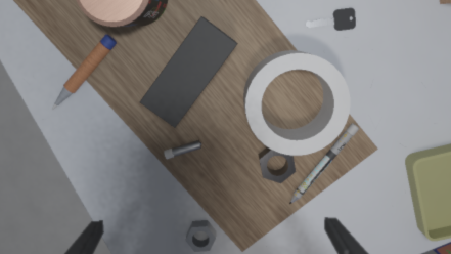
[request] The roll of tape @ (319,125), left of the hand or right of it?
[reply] Right.
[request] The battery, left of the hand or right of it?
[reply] Left.
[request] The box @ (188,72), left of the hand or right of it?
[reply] Left.
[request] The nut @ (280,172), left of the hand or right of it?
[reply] Right.
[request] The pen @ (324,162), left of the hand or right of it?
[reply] Right.
